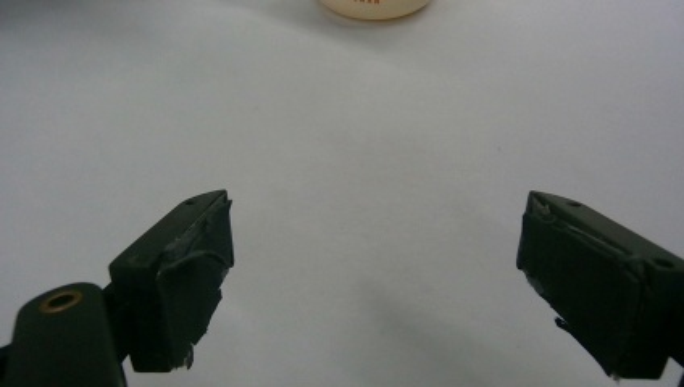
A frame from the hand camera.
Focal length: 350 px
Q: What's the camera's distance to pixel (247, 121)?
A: 20.8 centimeters
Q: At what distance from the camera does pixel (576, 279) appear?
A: 7.4 centimeters
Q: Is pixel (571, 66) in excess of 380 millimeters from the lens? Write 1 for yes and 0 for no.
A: 0
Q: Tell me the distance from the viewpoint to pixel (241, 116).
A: 21.0 centimeters
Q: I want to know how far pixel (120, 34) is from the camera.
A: 25.8 centimeters
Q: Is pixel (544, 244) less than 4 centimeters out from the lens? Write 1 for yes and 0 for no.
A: 0
